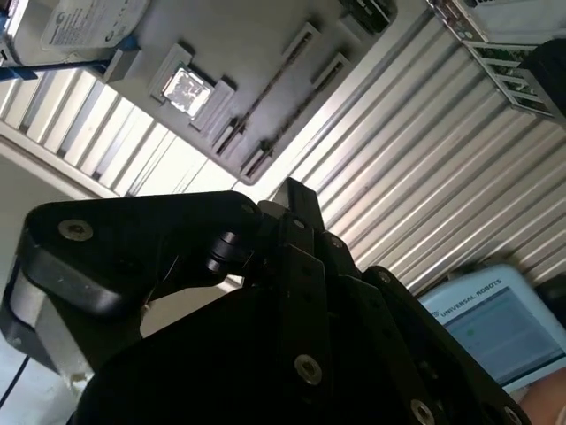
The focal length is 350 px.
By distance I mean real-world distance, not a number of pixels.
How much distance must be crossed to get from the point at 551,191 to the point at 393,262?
0.189 metres

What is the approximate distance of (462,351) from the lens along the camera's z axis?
92mm

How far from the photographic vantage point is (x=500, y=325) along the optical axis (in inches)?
17.08

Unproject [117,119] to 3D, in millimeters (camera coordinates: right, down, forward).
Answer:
(-165, -93, 347)

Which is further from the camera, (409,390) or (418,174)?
(418,174)

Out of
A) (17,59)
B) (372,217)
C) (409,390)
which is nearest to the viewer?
(409,390)

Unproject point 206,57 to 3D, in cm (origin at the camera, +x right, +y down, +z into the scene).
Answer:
(-6.8, -14.0, 31.4)

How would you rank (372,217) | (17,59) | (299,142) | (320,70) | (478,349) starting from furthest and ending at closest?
1. (478,349)
2. (372,217)
3. (299,142)
4. (320,70)
5. (17,59)

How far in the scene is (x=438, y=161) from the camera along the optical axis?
1.206 feet

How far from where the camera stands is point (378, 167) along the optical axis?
14.59 inches

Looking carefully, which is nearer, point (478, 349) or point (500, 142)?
point (500, 142)

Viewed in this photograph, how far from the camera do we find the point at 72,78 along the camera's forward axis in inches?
13.01

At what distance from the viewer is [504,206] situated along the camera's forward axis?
0.394m

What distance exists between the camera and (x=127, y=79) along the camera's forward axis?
12.71 inches

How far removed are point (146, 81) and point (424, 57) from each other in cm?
25.8

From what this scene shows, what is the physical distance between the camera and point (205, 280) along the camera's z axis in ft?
0.338

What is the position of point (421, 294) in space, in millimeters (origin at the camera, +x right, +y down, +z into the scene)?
(179, 106, 449)

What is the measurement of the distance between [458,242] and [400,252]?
0.069m

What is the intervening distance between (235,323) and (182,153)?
0.315 m

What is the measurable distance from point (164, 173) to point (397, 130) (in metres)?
0.248

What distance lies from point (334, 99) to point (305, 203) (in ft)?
0.741

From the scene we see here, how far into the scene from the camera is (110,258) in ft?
0.236

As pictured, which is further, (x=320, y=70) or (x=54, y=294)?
(x=320, y=70)
